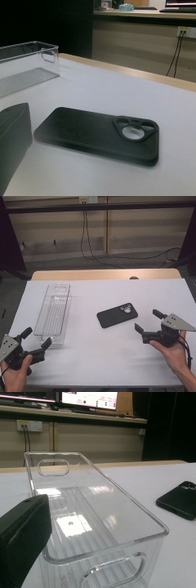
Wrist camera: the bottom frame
In this photo, of the phone case located at (185, 499) and the surface at (176, 549), the more distant one is the phone case located at (185, 499).
The surface at (52, 564) lies at roughly 11.0 cm from the camera.
Seen from the camera, the surface at (177, 414) lies at a depth of 141.8 cm.
The surface at (96, 443) has a depth from the camera of 171.0 cm.
The surface at (20, 415) appears at a camera distance of 105.3 cm.
Seen from the camera, the surface at (123, 445) lies at a depth of 185.3 cm.
